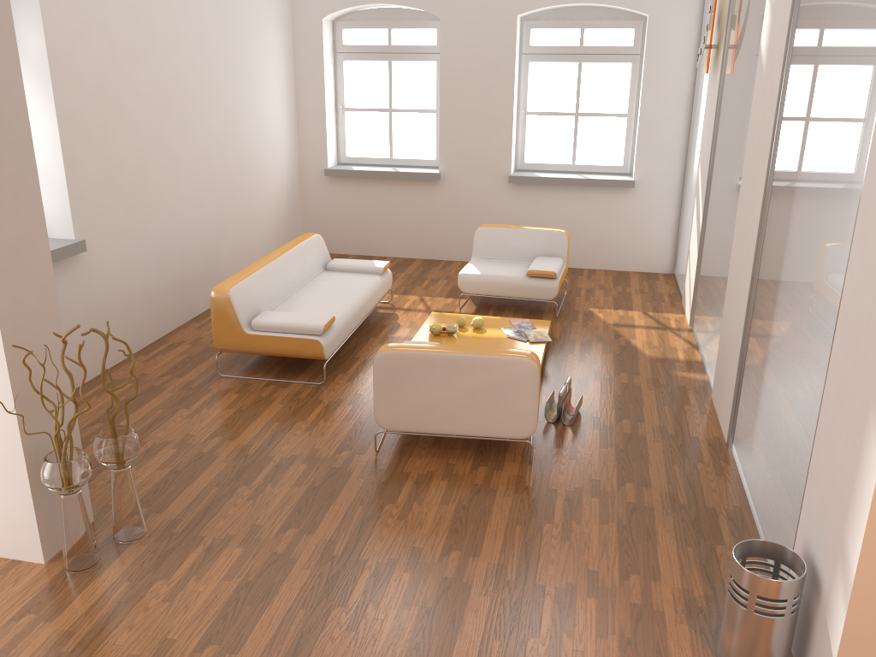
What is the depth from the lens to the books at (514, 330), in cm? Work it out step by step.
Opposite edges: (501, 328), (526, 336)
Actual size across the line of sight ≈ 21.0 cm
Size in the image = sqrt((526 - 501)^2 + (336 - 328)^2) = 26 px
Focal length ≈ 760 px
Distance = focal length * actual size / size in the image = 760 * 21.0 / 26 = 613.8 cm
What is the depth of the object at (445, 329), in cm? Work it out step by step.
Opposite edges: (429, 329), (457, 329)
Actual size across the line of sight ≈ 22.1 cm
Size in the image = 457 - 429 = 28 px
Distance = focal length * actual size / size in the image = 760 * 22.1 / 28 = 599.9 cm
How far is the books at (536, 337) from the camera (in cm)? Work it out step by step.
Opposite edges: (524, 332), (552, 340)
Actual size across the line of sight ≈ 22.3 cm
Size in the image = sqrt((552 - 524)^2 + (340 - 332)^2) = 29 px
Distance = focal length * actual size / size in the image = 760 * 22.3 / 29 = 584.4 cm
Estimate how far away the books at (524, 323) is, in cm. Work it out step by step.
Opposite edges: (510, 323), (533, 324)
Actual size across the line of sight ≈ 18.8 cm
Size in the image = sqrt((533 - 510)^2 + (324 - 323)^2) = 23 px
Distance = focal length * actual size / size in the image = 760 * 18.8 / 23 = 621.2 cm
